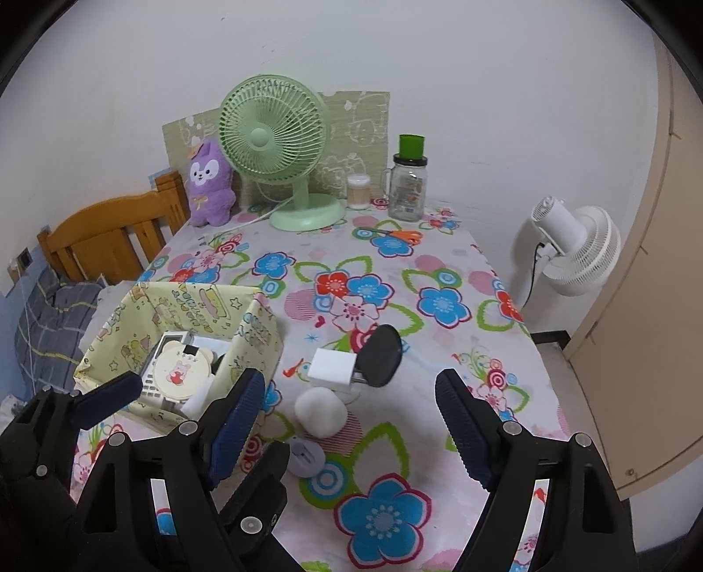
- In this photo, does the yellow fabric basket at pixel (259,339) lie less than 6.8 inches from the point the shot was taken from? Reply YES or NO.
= NO
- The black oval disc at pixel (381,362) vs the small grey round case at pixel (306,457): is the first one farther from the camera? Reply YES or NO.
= YES
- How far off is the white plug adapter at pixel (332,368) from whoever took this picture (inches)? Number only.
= 11.1
